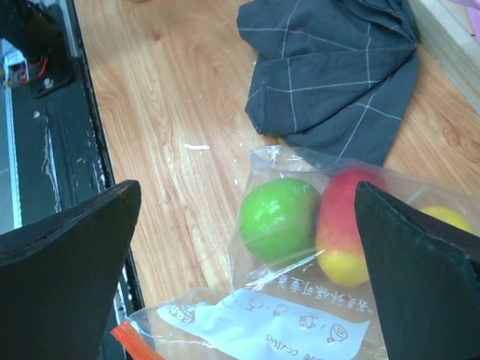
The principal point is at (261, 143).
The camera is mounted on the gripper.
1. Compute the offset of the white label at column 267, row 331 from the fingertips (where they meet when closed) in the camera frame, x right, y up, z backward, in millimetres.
(10, -97, -74)
